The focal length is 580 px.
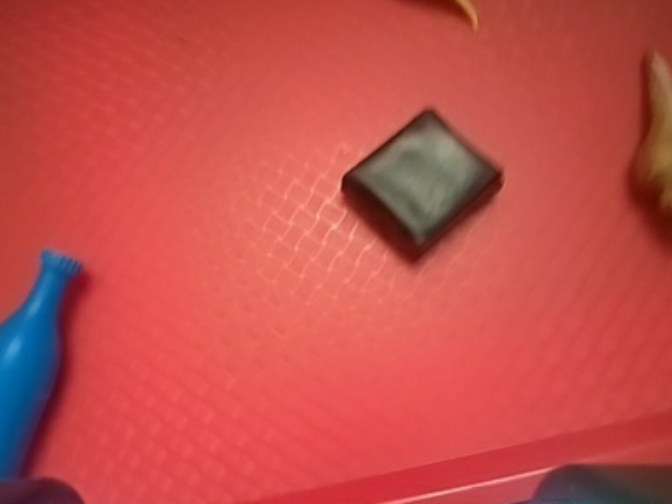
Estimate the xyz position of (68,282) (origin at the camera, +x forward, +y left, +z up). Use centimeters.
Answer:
(25.6, 12.3, -1.3)

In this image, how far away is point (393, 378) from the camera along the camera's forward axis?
0.826 ft

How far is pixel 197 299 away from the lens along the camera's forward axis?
0.853 feet

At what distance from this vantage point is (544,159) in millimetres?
272

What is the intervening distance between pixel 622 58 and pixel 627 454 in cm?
18.3

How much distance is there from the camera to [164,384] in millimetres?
251

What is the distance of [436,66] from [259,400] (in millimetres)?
176

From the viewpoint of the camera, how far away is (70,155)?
0.276 meters

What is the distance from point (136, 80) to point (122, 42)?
0.074 feet

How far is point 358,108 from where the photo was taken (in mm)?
279

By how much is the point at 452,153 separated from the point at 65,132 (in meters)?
0.186

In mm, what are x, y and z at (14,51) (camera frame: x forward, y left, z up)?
(288, 165, 105)

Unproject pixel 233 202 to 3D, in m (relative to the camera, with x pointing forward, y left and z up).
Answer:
(0.270, 0.048, 0.024)

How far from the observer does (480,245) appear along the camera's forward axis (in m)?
0.264

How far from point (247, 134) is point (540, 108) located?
138 millimetres

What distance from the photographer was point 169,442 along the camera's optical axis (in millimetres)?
245

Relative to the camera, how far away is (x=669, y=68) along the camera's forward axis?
0.917 feet
